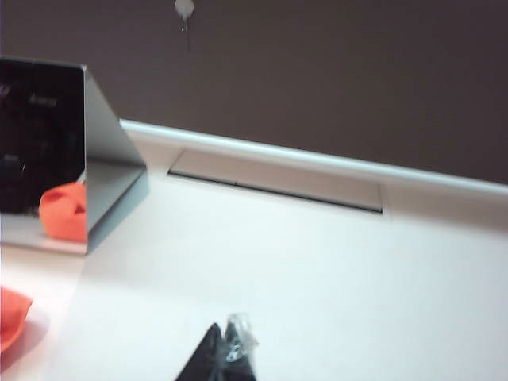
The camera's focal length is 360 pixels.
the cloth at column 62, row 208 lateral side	left
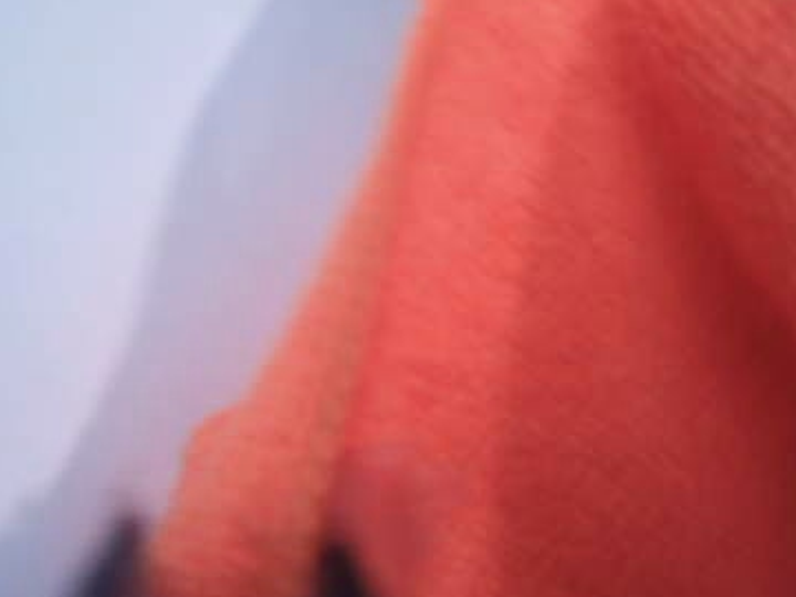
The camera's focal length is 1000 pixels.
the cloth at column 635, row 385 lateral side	right
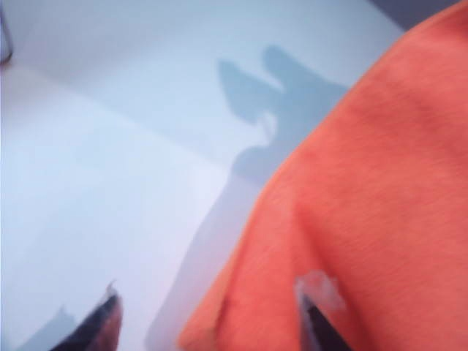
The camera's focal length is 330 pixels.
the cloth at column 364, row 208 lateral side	right
